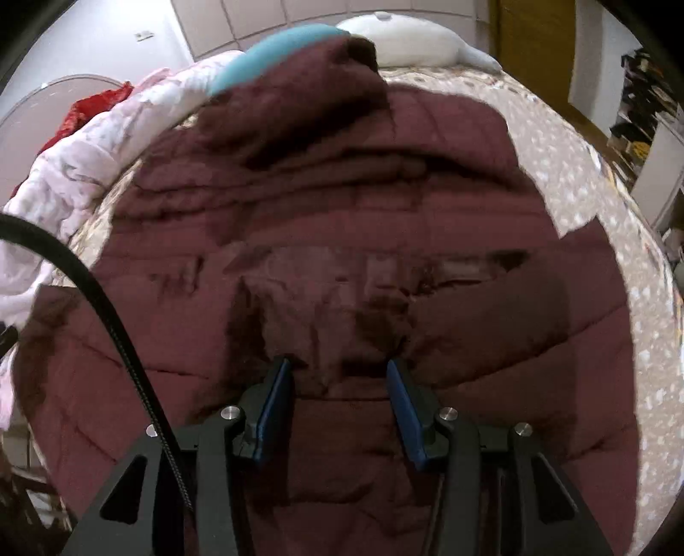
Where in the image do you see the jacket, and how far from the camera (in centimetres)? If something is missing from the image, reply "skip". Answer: (342, 239), 15.7 cm
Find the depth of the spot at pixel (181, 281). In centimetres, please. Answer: 16.0 cm
